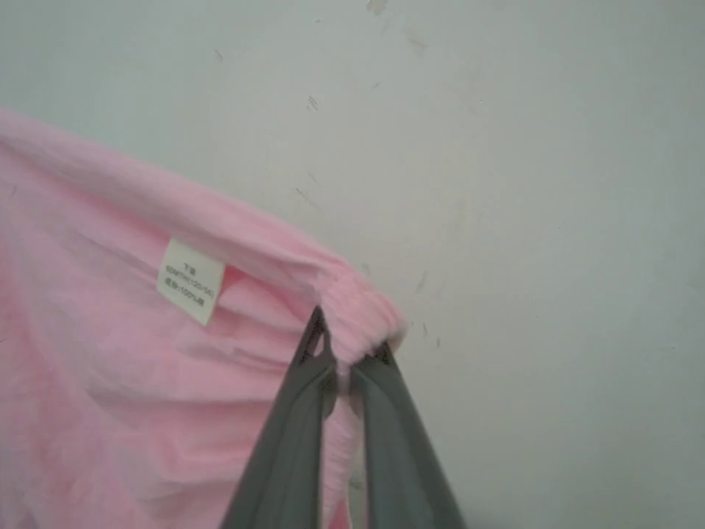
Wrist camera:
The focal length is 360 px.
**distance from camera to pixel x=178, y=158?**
45.1 cm

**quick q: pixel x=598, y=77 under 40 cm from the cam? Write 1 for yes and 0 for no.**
1

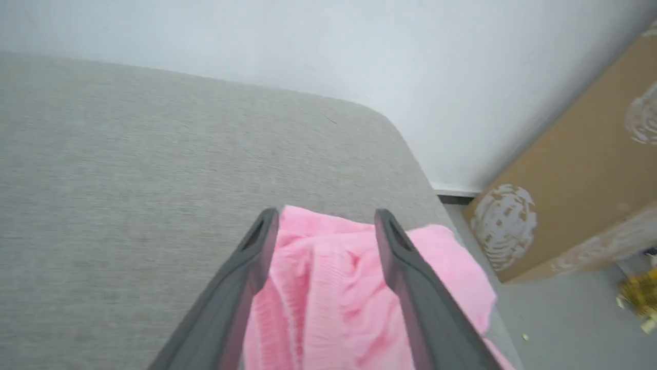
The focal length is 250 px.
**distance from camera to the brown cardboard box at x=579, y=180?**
56.4 cm

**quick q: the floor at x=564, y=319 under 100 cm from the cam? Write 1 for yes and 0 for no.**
1

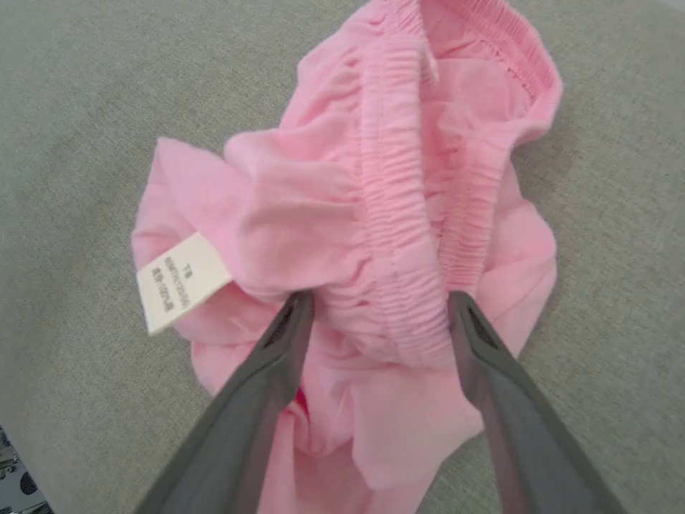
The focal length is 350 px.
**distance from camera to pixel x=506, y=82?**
15.4 cm

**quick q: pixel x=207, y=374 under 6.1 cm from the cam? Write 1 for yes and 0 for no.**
0

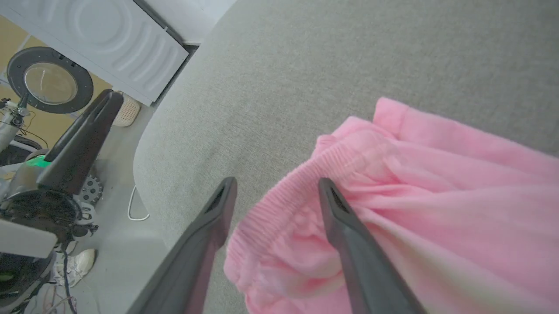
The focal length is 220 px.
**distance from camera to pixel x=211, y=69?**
31.0 cm

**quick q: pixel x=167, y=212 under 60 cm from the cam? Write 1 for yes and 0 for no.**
1

